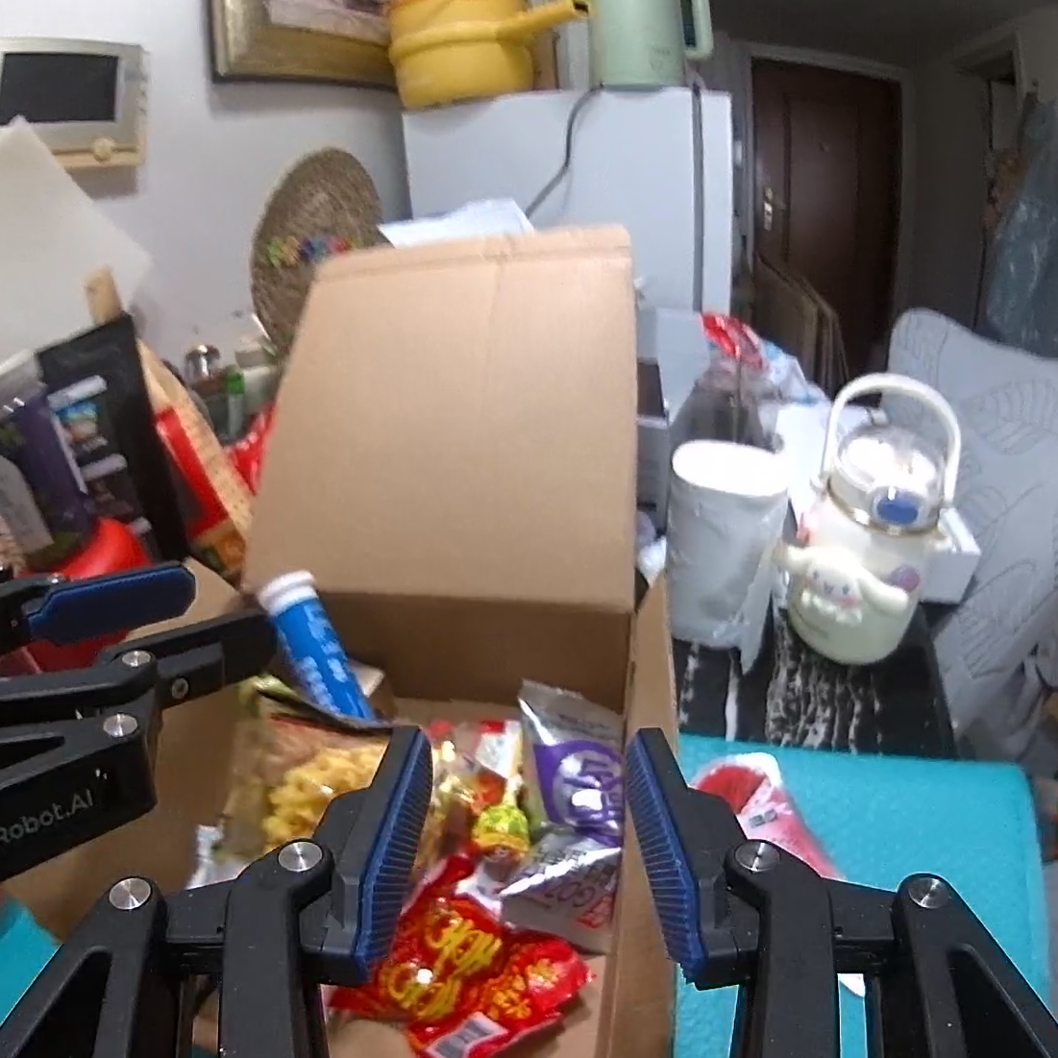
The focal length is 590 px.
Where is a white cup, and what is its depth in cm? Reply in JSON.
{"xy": [725, 526], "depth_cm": 34.7}
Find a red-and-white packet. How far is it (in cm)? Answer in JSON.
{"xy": [763, 804], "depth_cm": 28.2}
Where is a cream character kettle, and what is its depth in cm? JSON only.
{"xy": [869, 564], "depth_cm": 32.1}
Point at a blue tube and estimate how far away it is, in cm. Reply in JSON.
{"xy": [311, 641], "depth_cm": 28.8}
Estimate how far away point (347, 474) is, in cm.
33.1
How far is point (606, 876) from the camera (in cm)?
23.7
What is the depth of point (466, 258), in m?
0.35
